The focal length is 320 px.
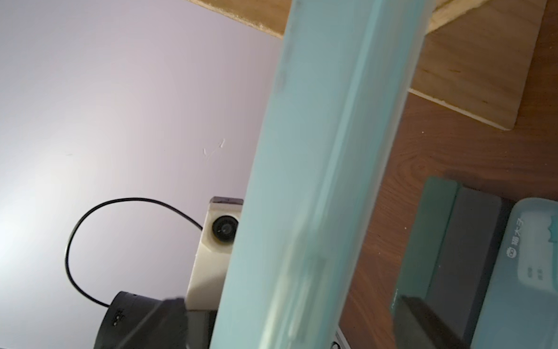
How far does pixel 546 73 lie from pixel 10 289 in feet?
3.276

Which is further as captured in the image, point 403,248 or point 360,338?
point 360,338

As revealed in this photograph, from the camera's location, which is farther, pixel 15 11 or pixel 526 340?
pixel 15 11

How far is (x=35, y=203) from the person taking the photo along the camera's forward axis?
26.84 inches

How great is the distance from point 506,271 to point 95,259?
2.432ft

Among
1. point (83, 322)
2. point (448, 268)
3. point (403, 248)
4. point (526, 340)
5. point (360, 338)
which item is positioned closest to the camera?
point (526, 340)

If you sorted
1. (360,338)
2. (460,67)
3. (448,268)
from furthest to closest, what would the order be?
(360,338) > (448,268) > (460,67)

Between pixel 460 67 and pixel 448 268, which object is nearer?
pixel 460 67

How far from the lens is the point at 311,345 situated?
105 mm

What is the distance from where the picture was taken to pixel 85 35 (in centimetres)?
64.8

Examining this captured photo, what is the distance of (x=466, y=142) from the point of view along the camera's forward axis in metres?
0.457

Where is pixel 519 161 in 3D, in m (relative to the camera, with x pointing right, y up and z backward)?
(0.275, 0.015, -0.363)

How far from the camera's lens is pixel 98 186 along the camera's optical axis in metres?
0.695

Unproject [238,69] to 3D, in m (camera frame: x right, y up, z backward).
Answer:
(-0.090, 0.226, -0.700)

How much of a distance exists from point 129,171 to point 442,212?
2.006ft

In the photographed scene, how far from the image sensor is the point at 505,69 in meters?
0.360

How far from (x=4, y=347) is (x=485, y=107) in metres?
0.988

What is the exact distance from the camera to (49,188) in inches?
26.83

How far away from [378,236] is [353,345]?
192 mm

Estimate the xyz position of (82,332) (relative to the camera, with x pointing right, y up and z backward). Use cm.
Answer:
(-43.1, -31.6, -73.2)

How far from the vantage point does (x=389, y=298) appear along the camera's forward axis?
1.830 ft

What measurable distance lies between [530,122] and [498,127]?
0.034 meters

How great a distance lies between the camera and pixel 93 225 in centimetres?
70.3
